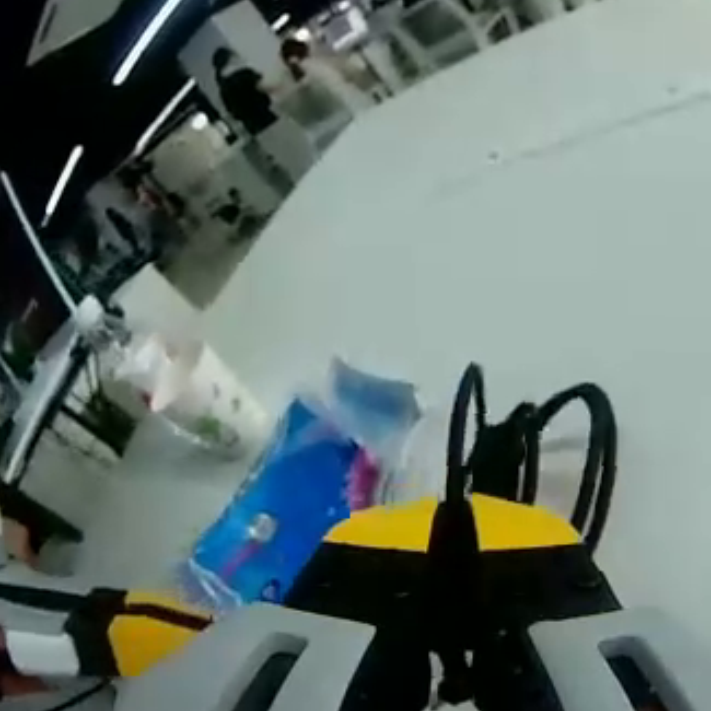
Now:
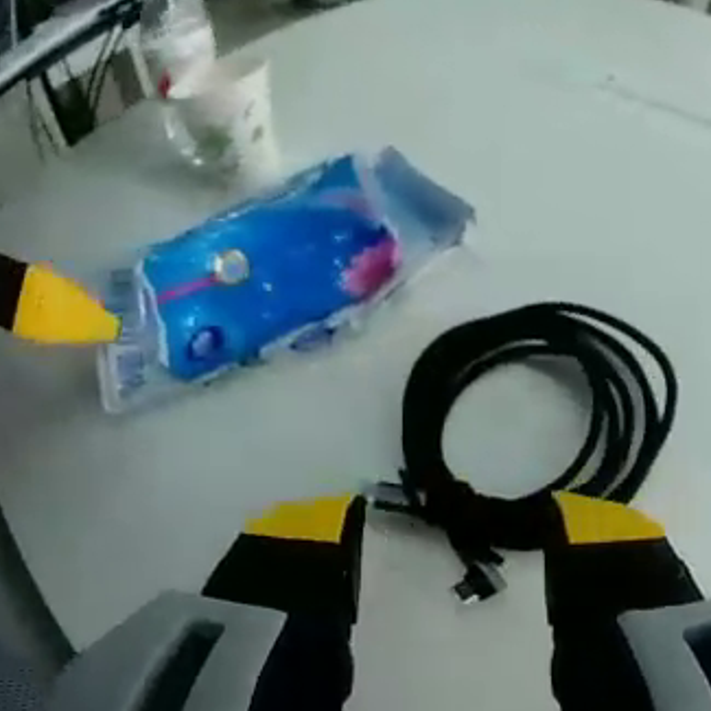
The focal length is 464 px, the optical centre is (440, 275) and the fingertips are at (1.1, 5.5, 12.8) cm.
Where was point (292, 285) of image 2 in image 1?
[310, 520]
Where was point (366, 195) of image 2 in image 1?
[327, 421]
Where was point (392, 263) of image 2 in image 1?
[372, 466]
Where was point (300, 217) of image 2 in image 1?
[290, 463]
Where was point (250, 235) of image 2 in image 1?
[265, 495]
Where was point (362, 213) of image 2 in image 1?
[331, 437]
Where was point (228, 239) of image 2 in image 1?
[252, 507]
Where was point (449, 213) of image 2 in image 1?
[398, 398]
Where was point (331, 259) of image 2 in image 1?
[331, 483]
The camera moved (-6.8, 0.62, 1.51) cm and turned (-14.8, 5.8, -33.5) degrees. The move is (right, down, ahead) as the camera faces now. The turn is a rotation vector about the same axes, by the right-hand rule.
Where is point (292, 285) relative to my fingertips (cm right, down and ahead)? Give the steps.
Match in image 1: (310, 520)
Lens distortion: too large to triangulate
Depth ~ 22.1 cm
Right of the camera ~ -7.3 cm
Down from the camera ~ 0.5 cm
From the fingertips = (right, down, depth) - fingertips = (-7.3, 0.5, 22.1) - (1.1, 5.5, 12.8) = (-8.4, -5.0, 9.3) cm
Would closing now pinch that exact spot? no
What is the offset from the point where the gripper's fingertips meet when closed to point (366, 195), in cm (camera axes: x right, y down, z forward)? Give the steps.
Match in image 1: (327, 421)
Lens distortion: too large to triangulate
Depth ~ 23.4 cm
Right of the camera = (x - centre x) * depth / focal length = (366 - 440) * 23.4 / 464 = -3.7 cm
Down from the camera = (y - centre y) * depth / focal length = (195 - 275) * 23.4 / 464 = -4.0 cm
From the fingertips = (right, down, depth) - fingertips = (-3.7, -4.0, 23.4) - (1.1, 5.5, 12.8) = (-4.8, -9.5, 10.6) cm
Would closing now pinch that exact spot? no
